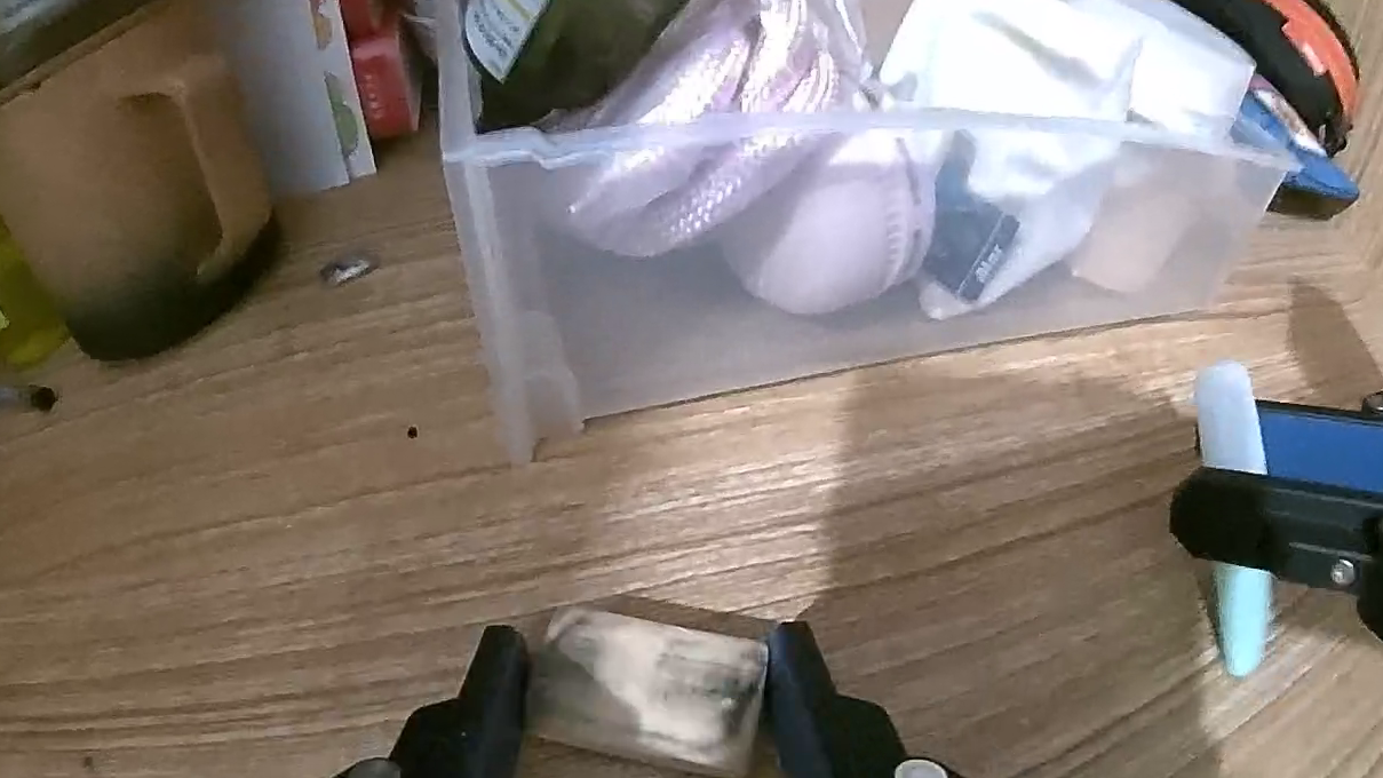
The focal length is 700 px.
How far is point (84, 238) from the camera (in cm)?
14.0
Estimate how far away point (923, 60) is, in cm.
16.8
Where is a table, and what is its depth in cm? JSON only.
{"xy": [307, 530], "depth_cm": 14.7}
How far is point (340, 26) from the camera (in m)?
0.193
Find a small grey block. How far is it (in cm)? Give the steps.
Pixel: (646, 701)
Edges: (633, 757), (660, 622)
Size in the image = √((660 - 633)² + (757 - 622)²) = 138 px
Actual size ≈ 2.4 cm
Depth = focal length × actual size / size in the image = 700 × 2.4 / 138 = 12.2 cm
